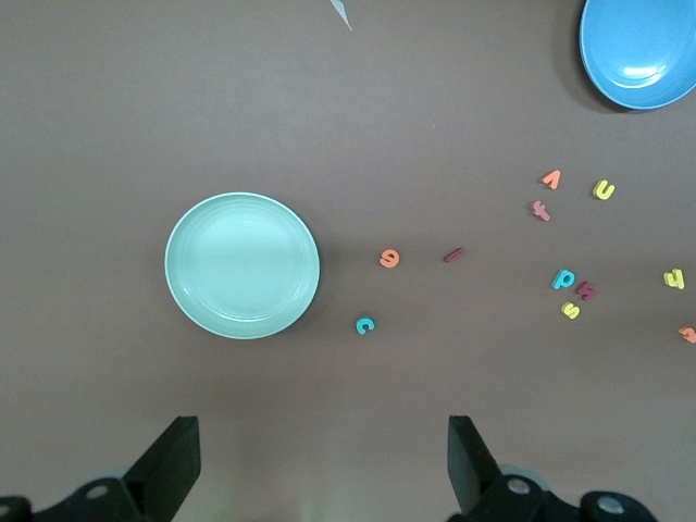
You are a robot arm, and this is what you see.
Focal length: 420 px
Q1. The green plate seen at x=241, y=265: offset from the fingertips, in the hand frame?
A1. It's 13.9 cm to the left, 2.6 cm up and 41.0 cm forward.

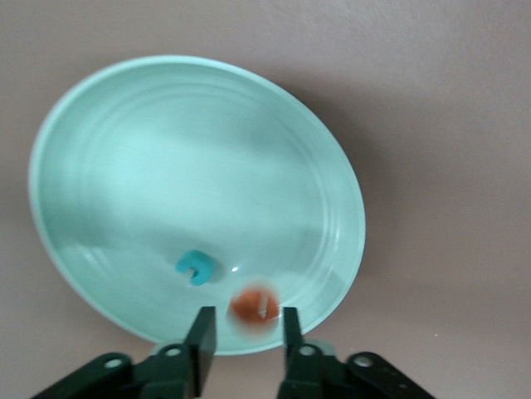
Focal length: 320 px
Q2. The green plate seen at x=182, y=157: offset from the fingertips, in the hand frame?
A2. It's 4.1 cm to the left, 8.7 cm up and 3.9 cm forward.

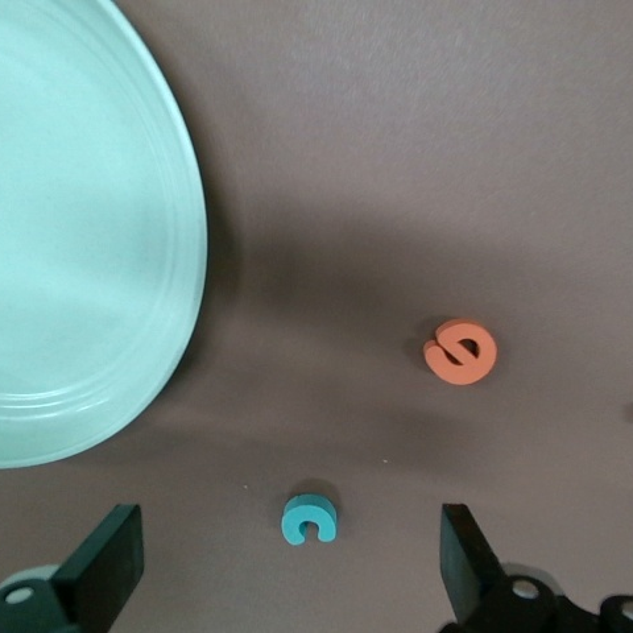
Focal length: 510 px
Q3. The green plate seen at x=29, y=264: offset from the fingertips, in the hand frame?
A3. It's 10.6 cm to the left, 8.2 cm up and 4.2 cm forward.

